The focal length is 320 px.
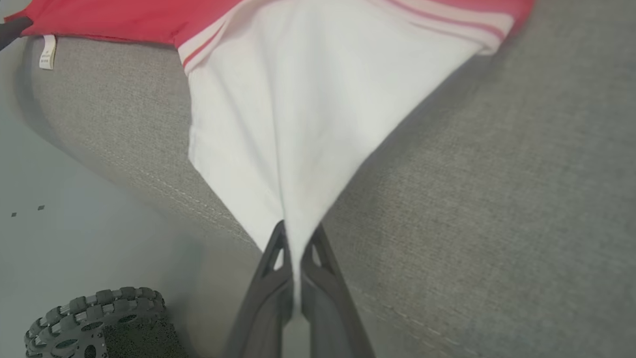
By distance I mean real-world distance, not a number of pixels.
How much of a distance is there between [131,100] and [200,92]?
0.08 meters

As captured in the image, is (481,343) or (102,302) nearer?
(481,343)

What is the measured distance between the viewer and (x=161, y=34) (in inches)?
7.26

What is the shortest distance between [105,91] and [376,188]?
215mm

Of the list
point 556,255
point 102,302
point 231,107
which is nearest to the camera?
point 556,255

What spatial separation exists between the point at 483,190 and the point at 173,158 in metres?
0.15

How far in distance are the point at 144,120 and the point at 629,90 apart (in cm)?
22.5

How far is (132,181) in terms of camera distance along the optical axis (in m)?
0.20

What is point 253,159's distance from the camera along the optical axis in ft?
0.45

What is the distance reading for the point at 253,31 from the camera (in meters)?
0.15

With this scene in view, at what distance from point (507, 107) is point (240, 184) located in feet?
0.33

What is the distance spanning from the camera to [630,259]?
0.09 meters

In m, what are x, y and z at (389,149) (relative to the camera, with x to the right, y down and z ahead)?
(0.026, -0.011, 0.121)

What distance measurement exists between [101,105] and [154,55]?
64 millimetres

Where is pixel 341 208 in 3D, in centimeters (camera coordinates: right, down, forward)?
(0.9, 1.2, 13.0)

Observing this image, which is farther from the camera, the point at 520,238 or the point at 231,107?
the point at 231,107

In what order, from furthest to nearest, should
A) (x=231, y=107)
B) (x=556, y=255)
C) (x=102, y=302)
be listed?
(x=102, y=302) → (x=231, y=107) → (x=556, y=255)

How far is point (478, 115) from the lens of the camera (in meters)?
0.11

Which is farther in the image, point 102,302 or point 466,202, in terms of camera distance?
point 102,302

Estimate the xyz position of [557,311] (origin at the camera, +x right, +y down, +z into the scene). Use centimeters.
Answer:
(6.9, 3.8, 9.8)

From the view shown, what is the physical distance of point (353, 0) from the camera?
12.8 cm

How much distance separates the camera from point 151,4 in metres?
0.19

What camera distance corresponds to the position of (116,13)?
0.21 m
